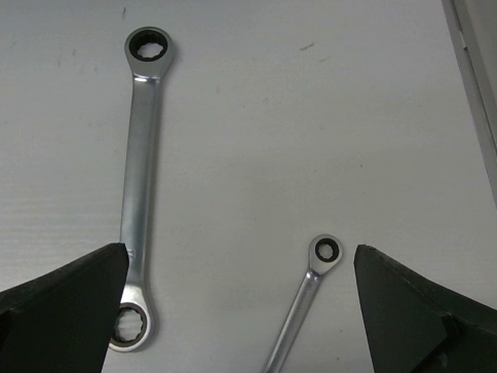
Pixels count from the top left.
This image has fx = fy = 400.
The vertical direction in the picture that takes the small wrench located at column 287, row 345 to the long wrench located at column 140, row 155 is up.
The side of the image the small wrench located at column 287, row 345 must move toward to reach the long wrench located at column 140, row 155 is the left.
